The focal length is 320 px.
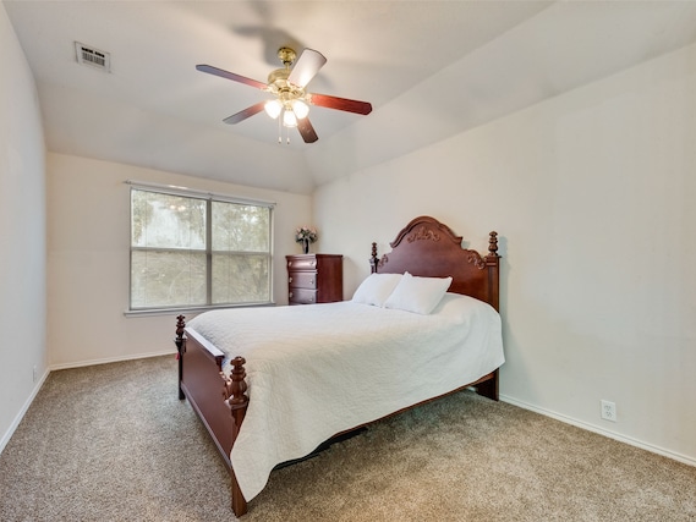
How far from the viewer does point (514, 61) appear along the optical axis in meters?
2.38

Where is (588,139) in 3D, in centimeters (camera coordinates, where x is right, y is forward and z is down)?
(176, 230, -88)

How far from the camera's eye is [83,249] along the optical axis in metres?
3.74

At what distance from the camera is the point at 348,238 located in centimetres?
467

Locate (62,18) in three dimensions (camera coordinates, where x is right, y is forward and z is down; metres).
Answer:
(-1.95, 2.20, -1.66)

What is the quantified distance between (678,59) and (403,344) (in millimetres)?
2448

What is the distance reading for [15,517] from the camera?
148 cm

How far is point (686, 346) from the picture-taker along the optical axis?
190 centimetres

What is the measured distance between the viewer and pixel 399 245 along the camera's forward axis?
3716 millimetres

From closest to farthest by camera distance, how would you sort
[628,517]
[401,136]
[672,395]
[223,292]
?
1. [628,517]
2. [672,395]
3. [401,136]
4. [223,292]

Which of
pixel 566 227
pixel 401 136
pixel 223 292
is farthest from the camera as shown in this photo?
pixel 223 292

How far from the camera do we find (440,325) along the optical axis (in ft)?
7.66

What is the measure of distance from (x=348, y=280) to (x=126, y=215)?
9.63 feet

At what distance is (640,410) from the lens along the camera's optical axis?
2071mm

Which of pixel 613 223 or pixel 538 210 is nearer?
pixel 613 223

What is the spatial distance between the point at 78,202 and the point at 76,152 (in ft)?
1.84

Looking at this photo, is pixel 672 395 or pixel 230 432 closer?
pixel 230 432

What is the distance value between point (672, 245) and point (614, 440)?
4.41 feet

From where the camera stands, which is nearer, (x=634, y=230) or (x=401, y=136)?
(x=634, y=230)

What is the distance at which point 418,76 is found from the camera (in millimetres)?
2759

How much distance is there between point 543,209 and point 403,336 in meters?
1.58

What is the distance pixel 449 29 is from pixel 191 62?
2.03m

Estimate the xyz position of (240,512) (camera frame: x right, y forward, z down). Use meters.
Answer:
(-0.50, 1.49, 1.17)
